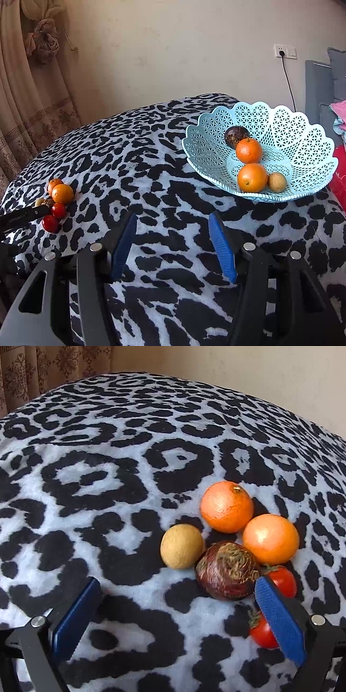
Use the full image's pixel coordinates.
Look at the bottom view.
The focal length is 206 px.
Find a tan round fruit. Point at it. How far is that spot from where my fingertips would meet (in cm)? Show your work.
Where the fingertips would meet: at (177, 574), depth ≈ 13.1 cm
Tan round fruit: at (182, 546), depth ≈ 12.2 cm
Forward = object depth − fingertip depth = 12.2 − 13.1 = -0.9 cm
Right of the fingertips ≈ 0.3 cm
Down from the fingertips ≈ -1.9 cm
Total distance = √(forward² + right² + down²) = √((-0.9)² + 0.3² + (-1.9)²) = 2.1 cm
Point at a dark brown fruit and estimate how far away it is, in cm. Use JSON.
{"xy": [227, 570], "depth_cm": 11.3}
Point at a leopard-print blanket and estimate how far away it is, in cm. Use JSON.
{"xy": [113, 487], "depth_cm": 16.4}
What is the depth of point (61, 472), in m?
0.162
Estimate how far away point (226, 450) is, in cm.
21.8
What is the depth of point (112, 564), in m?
0.126
